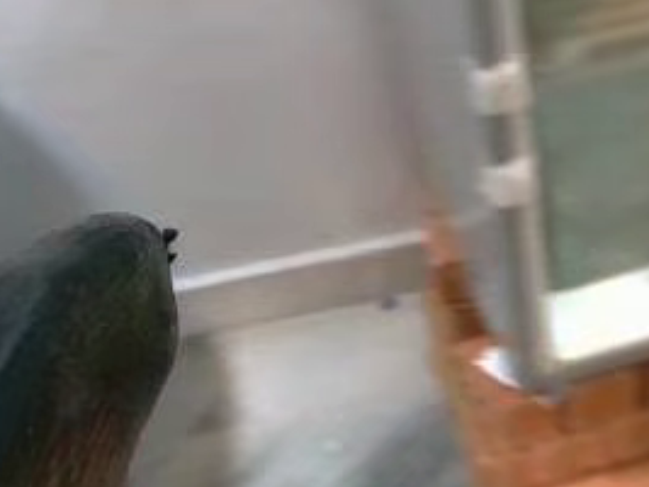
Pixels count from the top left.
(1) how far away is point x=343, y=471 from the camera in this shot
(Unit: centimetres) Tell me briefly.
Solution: 112.5 centimeters from the camera.
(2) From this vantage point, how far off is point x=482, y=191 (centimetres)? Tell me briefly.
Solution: Estimated at 76.2 centimeters.
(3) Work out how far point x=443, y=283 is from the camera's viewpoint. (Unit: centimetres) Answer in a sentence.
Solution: Point x=443, y=283 sits about 110.4 centimeters away.
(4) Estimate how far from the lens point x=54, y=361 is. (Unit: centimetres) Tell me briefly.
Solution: 7.4 centimeters or so.
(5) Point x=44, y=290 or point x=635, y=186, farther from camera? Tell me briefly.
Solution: Looks like point x=635, y=186.
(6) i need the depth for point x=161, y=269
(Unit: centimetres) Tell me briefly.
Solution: 10.3 centimeters.
